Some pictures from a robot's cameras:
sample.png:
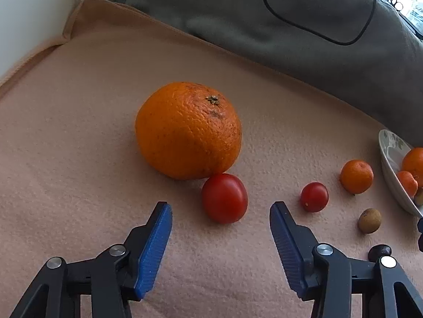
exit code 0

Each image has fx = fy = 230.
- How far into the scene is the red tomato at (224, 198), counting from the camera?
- 0.135 m
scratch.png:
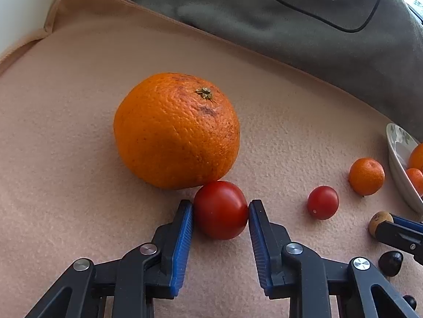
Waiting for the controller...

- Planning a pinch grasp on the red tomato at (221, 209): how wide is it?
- 0.028 m
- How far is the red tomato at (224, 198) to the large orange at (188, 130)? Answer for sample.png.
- 0.046 m
